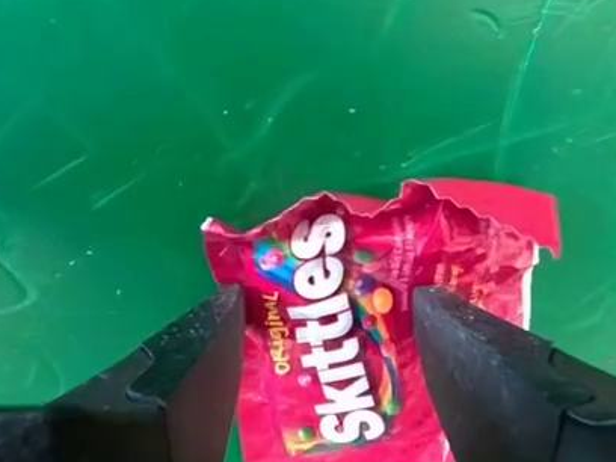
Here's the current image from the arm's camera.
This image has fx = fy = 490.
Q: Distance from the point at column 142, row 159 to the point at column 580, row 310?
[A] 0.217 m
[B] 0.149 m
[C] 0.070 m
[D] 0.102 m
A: D
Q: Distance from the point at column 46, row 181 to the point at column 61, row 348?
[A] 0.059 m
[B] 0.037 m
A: B
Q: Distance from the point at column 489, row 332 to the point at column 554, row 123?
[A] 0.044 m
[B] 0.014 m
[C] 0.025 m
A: A
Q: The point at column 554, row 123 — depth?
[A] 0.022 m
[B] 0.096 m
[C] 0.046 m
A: B
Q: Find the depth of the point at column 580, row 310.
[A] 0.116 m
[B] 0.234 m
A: A
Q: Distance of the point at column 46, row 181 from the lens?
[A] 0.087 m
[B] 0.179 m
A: A
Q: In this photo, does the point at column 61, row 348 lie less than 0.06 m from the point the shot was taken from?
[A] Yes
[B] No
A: B
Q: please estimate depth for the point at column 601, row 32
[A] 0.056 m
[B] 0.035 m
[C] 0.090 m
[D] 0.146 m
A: C
